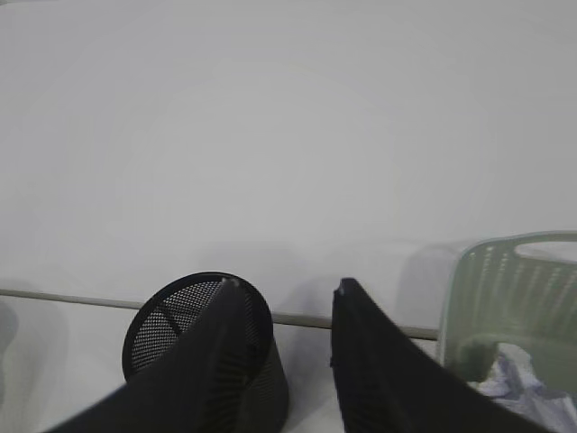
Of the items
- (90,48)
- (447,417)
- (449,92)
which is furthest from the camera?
(90,48)

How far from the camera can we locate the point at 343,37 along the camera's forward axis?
2.114ft

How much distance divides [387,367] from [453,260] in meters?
0.322

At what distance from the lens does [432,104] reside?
0.515m

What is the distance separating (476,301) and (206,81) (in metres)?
0.451

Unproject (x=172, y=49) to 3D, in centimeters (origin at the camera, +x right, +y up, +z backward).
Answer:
(-18.1, 23.1, -68.5)

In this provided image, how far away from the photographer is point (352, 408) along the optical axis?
93 millimetres

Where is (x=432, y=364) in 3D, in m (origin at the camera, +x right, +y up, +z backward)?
(0.025, -0.029, -0.078)

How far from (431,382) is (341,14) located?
0.697 m

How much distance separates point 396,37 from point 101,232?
1.519ft

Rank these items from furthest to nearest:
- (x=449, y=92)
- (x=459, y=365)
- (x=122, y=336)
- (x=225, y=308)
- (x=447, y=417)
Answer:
(x=449, y=92), (x=122, y=336), (x=459, y=365), (x=225, y=308), (x=447, y=417)

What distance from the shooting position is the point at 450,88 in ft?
1.740

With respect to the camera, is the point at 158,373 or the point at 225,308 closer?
the point at 158,373

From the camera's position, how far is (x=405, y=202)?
422 millimetres

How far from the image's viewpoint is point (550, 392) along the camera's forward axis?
0.249m

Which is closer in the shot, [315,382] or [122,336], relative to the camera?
[315,382]

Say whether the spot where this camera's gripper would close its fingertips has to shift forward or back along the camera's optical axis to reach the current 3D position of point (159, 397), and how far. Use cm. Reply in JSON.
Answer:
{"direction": "back", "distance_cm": 5.3}

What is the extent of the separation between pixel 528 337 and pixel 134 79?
573 mm

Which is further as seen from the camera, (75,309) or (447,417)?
(75,309)

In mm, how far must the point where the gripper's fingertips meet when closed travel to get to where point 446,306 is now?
163

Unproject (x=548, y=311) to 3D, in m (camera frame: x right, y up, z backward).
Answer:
(0.179, -0.078, -0.309)

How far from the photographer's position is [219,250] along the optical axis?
41.3 cm

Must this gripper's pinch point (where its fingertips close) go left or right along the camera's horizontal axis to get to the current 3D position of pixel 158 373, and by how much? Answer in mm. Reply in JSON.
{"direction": "left", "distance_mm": 21}

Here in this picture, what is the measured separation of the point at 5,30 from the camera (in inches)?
31.95

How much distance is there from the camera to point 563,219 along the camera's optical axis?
38.6cm

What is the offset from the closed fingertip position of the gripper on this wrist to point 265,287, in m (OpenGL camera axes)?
(-0.020, -0.050, -0.258)

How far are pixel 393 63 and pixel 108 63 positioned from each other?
16.66 inches
